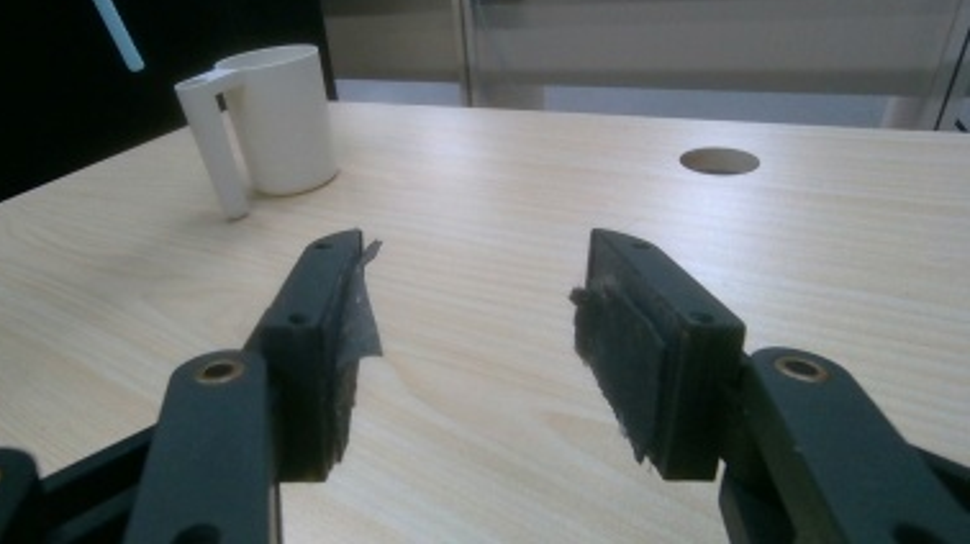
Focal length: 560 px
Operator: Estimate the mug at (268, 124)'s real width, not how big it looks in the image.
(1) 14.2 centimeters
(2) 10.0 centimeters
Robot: 2
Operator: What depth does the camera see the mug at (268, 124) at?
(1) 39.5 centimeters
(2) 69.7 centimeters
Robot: 1
